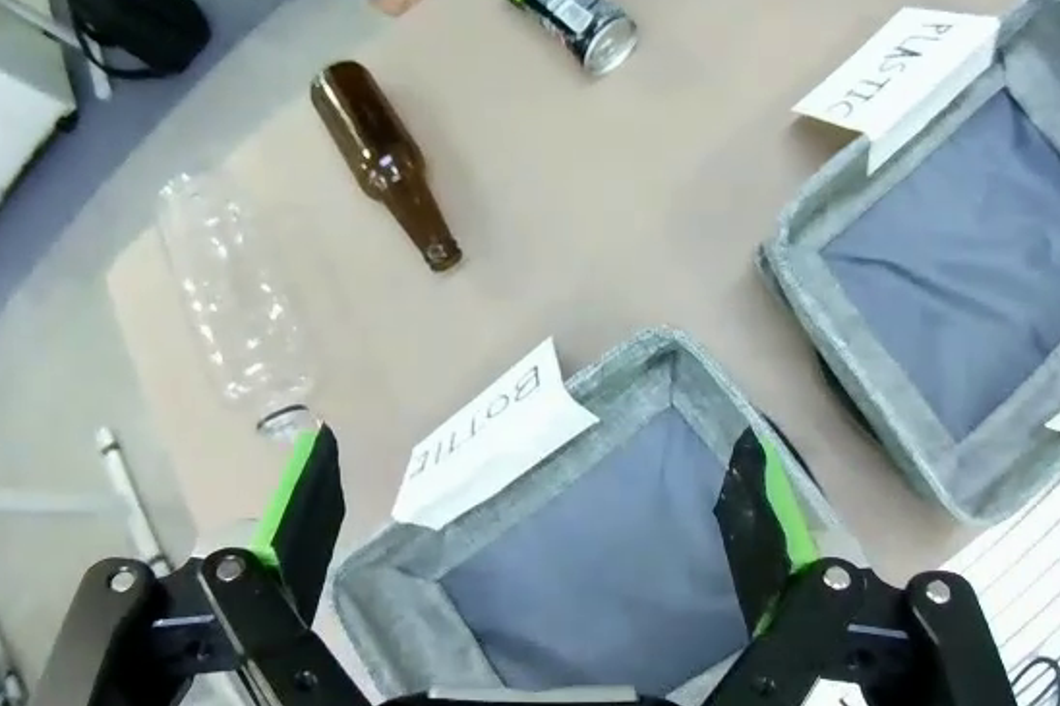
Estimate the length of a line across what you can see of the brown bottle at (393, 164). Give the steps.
Real size: about 5.2 cm
Edge pixels: (358, 184), (419, 150)
Size in pixels = sqrt((419 - 358)^2 + (184 - 150)^2) = 70 px
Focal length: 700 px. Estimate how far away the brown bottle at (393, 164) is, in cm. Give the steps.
Depth = focal length * real size / size in pixels = 700 * 5.2 / 70 = 52.0 cm
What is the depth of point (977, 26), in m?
0.329
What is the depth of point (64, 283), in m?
1.939
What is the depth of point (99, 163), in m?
1.998
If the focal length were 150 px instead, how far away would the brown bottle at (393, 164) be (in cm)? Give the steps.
Depth = focal length * real size / size in pixels = 150 * 5.2 / 70 = 11.1 cm
